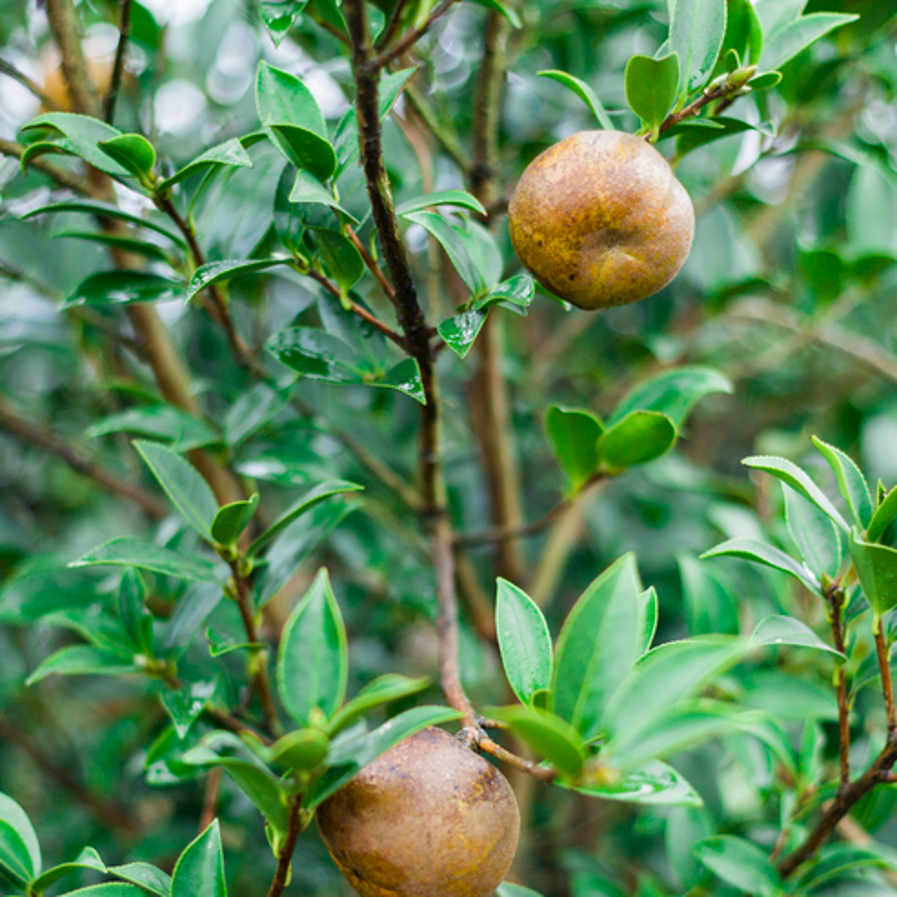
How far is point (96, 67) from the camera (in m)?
0.602
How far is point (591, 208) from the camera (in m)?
0.417
